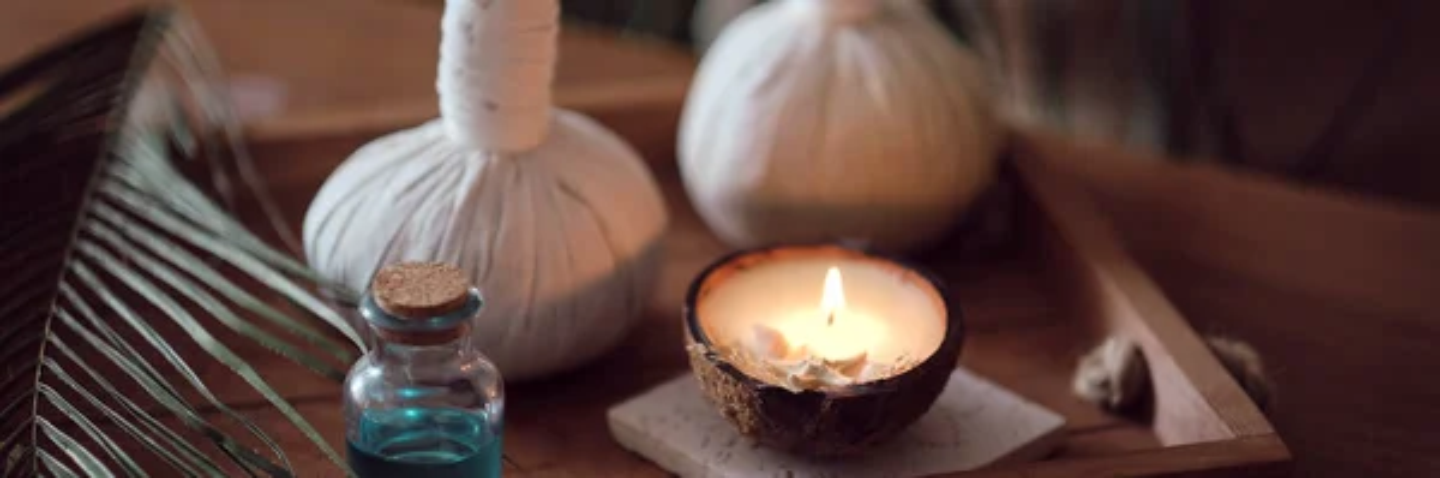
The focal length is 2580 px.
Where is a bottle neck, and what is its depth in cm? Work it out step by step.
Pixel: (418, 349)
Opposite edges: (375, 351), (464, 349)
Apparent size = √((464 - 375)² + (351 - 349)²) = 89 px
Real size ≈ 3.4 cm
Distance from the camera = focal length × real size / apparent size = 2580 × 3.4 / 89 = 98.6 cm
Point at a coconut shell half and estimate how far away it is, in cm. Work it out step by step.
Pixel: (817, 407)
Opposite edges: (690, 359), (937, 397)
Apparent size = √((937 - 690)² + (397 - 359)²) = 250 px
Real size ≈ 9.9 cm
Distance from the camera = focal length × real size / apparent size = 2580 × 9.9 / 250 = 102.2 cm
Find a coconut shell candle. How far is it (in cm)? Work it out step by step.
Pixel: (819, 344)
Opposite edges: (687, 335), (958, 356)
Apparent size = √((958 - 687)² + (356 - 335)²) = 272 px
Real size ≈ 11.3 cm
Distance from the camera = focal length × real size / apparent size = 2580 × 11.3 / 272 = 107.2 cm
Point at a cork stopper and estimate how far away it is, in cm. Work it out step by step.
Pixel: (418, 289)
Opposite edges: (370, 291), (469, 289)
Apparent size = √((469 - 370)² + (291 - 289)²) = 99 px
Real size ≈ 3.7 cm
Distance from the camera = focal length × real size / apparent size = 2580 × 3.7 / 99 = 96.4 cm
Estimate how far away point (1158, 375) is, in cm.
110.8
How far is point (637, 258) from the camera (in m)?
1.113
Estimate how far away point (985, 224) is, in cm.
127.0
